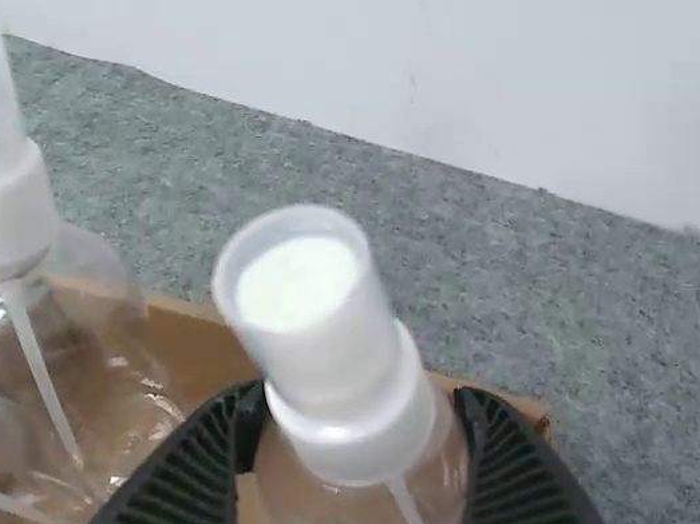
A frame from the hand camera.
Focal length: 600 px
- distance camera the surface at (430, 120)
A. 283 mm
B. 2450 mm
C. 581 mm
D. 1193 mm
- A
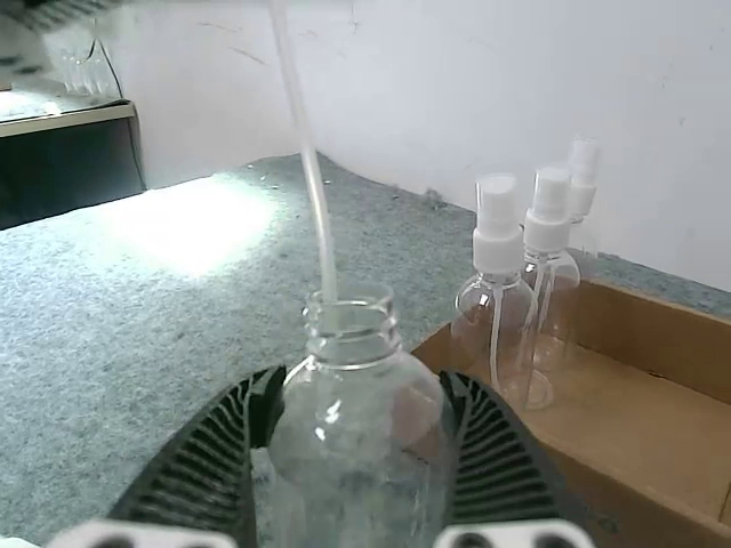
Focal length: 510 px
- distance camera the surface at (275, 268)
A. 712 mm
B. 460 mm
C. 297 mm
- B
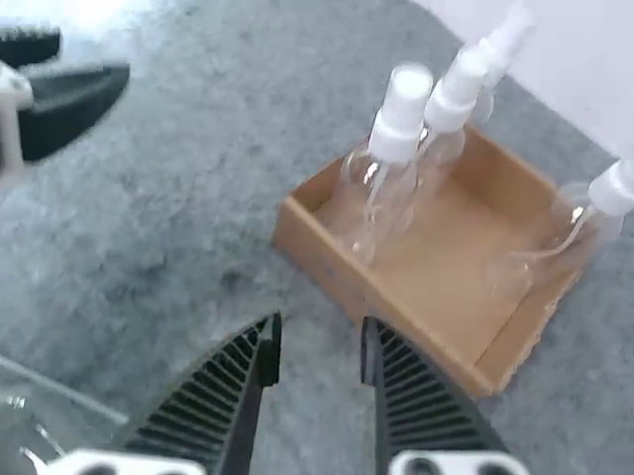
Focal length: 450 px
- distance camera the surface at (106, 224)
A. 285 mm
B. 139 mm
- A
